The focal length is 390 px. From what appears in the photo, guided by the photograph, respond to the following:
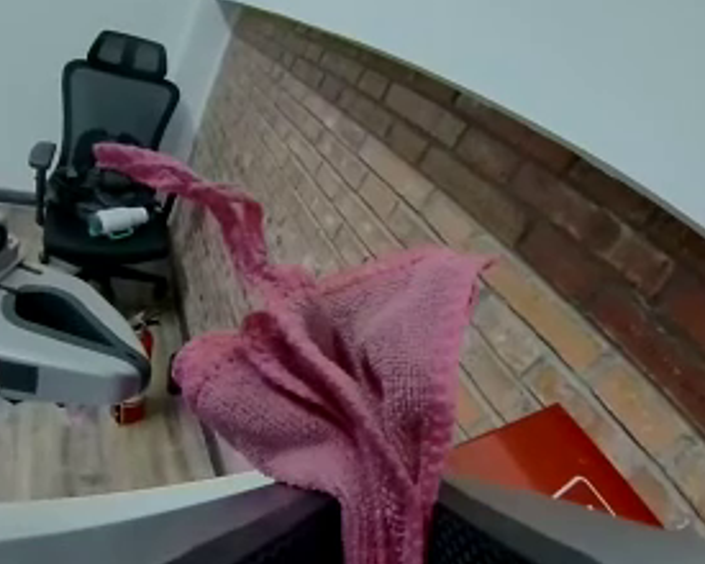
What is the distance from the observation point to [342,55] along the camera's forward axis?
2.766 ft

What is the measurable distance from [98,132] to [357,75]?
4.276ft

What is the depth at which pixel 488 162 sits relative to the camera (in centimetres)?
50.6

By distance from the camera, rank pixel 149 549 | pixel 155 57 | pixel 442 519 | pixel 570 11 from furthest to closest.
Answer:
pixel 155 57
pixel 570 11
pixel 442 519
pixel 149 549

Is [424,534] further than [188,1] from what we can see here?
No

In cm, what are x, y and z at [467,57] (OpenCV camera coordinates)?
(12.4, -25.1, 38.0)

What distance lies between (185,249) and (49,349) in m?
1.717

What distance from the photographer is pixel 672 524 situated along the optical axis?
28.1cm

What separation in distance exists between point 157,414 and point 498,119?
145.1 cm

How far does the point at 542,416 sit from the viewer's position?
19.6cm

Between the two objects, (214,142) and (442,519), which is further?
(214,142)

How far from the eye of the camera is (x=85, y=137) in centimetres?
143.3

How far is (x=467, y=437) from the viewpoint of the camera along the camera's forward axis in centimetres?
50.2

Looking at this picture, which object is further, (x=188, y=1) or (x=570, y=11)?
(x=188, y=1)

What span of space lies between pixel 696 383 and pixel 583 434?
22.2 cm

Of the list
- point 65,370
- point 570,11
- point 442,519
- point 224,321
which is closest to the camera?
point 442,519

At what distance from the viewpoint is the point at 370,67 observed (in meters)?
0.747

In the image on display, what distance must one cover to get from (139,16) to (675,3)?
2.159 meters

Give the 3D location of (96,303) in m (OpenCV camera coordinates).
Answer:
(-0.166, 0.014, 0.230)

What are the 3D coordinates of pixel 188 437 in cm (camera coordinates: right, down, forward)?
(-60.2, 56.1, 132.3)

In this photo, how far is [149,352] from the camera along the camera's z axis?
1146 millimetres

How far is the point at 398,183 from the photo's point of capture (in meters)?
0.653

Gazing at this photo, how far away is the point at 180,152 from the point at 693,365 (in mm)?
2267
